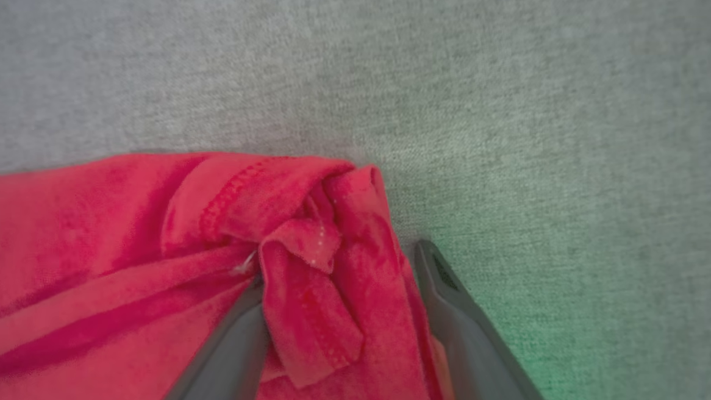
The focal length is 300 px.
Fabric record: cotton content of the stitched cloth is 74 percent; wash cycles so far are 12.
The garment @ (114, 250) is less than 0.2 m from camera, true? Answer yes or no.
Yes.
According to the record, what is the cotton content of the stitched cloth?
The stitched cloth's cotton content is 74 percent.
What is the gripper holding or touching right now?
The gripper's fingers are around a bunched-up part of a red cloth item.
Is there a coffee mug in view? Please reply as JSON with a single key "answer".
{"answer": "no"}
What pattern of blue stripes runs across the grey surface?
No blue stripes; it's plain grey.
